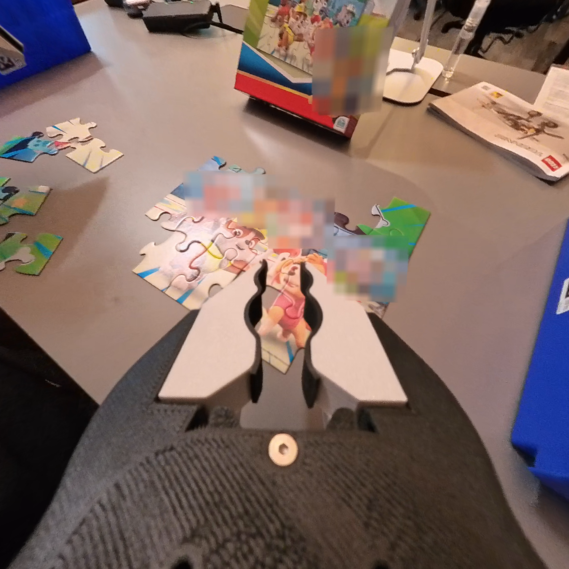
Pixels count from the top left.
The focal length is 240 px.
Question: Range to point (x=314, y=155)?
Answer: The camera's distance to point (x=314, y=155) comes out to 31.2cm.

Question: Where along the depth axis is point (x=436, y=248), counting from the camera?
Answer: Seen from the camera, point (x=436, y=248) lies at a depth of 24.6cm.

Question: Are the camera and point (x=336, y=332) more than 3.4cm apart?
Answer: yes

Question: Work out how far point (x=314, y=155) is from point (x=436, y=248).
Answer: The vector from point (x=314, y=155) to point (x=436, y=248) has a length of 18.9cm.

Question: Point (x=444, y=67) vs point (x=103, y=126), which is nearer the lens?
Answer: The nearer to the camera, of point (x=444, y=67) and point (x=103, y=126), is point (x=103, y=126).

